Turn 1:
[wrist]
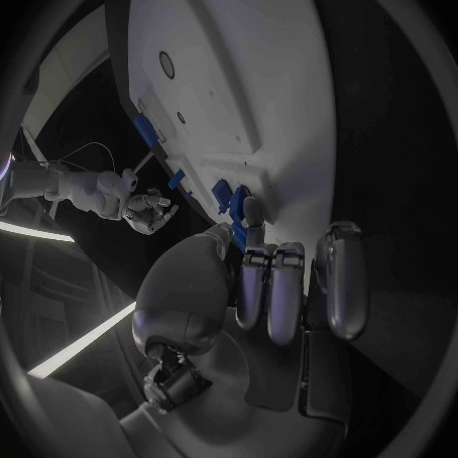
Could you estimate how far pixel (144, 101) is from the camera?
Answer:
I'd estimate 14.4 cm.
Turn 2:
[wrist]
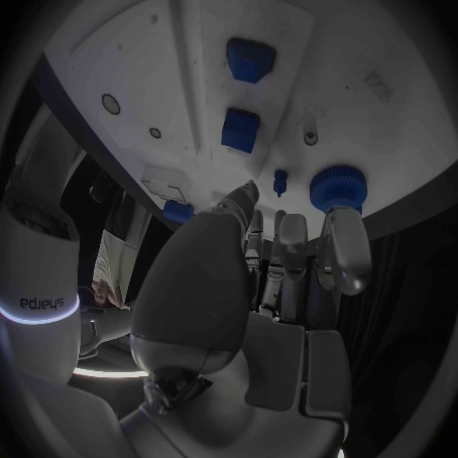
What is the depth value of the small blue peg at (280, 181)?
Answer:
About 12.8 cm.
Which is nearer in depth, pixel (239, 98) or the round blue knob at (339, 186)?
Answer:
It looks like pixel (239, 98) is nearer.
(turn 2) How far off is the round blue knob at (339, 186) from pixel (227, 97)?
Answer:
Around 11.1 cm, point to point.
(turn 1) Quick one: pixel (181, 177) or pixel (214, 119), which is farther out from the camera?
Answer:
Pixel (181, 177) is the farther one.
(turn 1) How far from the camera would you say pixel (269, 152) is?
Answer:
That's 9.1 cm.
